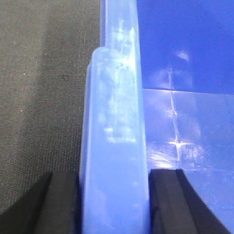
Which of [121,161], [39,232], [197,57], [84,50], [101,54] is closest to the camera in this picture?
[39,232]

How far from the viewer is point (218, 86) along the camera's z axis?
33.1 centimetres

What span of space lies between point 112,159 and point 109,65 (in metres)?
0.04

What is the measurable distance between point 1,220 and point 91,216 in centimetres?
2.5

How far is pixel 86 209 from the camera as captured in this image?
88mm

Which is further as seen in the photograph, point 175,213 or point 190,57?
point 190,57

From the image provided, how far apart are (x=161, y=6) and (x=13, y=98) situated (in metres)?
0.22

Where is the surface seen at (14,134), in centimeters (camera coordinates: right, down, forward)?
(-11.6, 2.0, 33.6)

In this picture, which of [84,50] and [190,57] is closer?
[190,57]

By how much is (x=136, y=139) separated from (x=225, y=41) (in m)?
0.20

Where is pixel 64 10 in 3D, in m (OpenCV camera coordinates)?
(-0.082, -0.167, 0.455)

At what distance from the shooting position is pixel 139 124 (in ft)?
0.34

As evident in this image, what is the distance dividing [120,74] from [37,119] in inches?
9.92

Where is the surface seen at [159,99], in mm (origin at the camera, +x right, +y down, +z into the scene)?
(48, -20, 335)

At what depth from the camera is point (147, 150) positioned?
0.30m

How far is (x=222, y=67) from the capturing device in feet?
0.99

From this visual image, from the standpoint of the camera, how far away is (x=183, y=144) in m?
0.31

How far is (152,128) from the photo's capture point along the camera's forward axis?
12.33 inches

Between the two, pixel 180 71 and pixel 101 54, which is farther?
pixel 180 71

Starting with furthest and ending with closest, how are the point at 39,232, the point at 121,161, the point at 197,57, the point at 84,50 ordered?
the point at 84,50
the point at 197,57
the point at 121,161
the point at 39,232

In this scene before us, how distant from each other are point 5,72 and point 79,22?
136 mm

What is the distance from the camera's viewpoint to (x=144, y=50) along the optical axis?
0.28 m

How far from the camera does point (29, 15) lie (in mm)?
445
